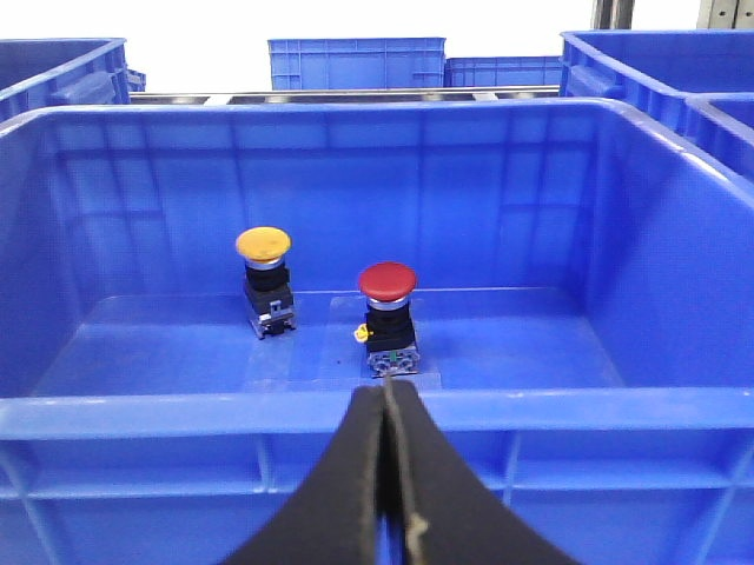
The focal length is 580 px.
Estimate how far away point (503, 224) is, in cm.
46.6
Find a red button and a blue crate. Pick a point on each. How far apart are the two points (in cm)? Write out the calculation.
Red button: at (389, 281), depth ≈ 37.8 cm
Blue crate: at (381, 61), depth ≈ 143.7 cm
Gap in the image plane ≈ 52.0 cm
Depth gap = 143.7 - 37.8 = 105.9 cm
Straight-line distance = √(gap in the image plane² + depth gap²) = √(52.0² + 105.9²) = 118.0 cm
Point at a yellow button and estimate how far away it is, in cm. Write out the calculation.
Location: (263, 244)
Edge pixels: (236, 244), (290, 244)
Apparent size = 290 - 236 = 54 px
Actual size ≈ 3.9 cm
Depth = focal length × actual size / apparent size = 580 × 3.9 / 54 = 41.9 cm
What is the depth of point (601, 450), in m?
0.161
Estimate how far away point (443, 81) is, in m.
1.462
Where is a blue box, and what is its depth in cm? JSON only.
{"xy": [672, 65], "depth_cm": 72.0}
